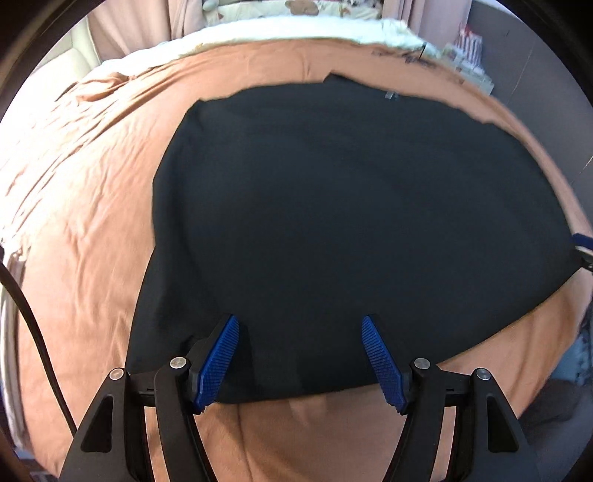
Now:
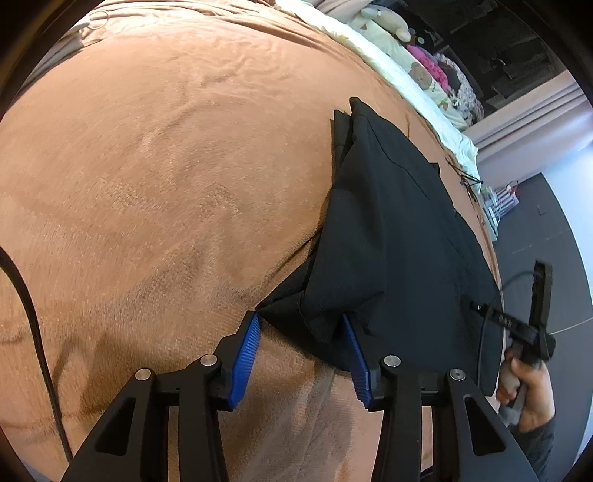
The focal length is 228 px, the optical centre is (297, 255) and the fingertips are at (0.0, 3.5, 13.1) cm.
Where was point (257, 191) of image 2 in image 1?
[132, 286]
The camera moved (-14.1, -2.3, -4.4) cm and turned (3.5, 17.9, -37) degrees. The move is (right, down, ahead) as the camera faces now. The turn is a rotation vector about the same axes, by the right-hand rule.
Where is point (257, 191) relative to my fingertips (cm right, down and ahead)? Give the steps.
Match in image 1: (132, 286)
Lens distortion: too large to triangulate
Depth by eye ≈ 14.4 cm
Right of the camera ≈ -2.6 cm
Down from the camera ≈ -4.3 cm
From the fingertips = (right, down, depth) - fingertips = (-2.6, -4.3, 14.4) - (0.0, 3.5, 13.1) = (-2.6, -7.8, 1.3) cm
Would closing now pinch that exact spot? no
